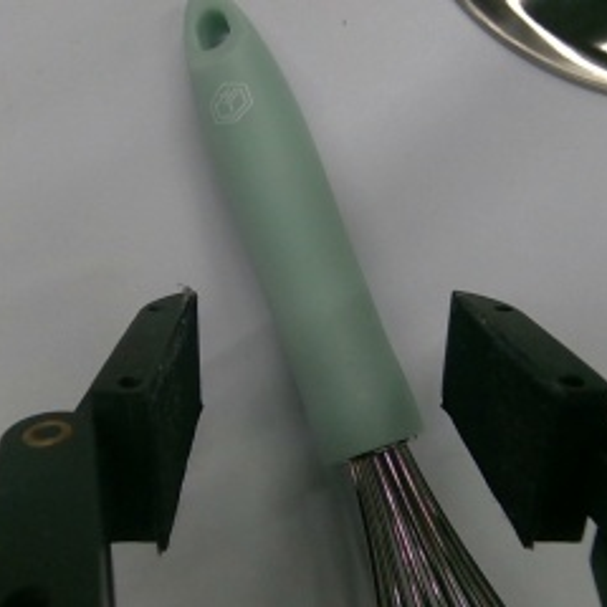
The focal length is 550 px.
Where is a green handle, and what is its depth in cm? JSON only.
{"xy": [274, 183], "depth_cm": 12.3}
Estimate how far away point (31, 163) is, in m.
0.15
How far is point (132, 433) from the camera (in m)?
0.07
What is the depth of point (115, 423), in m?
0.07
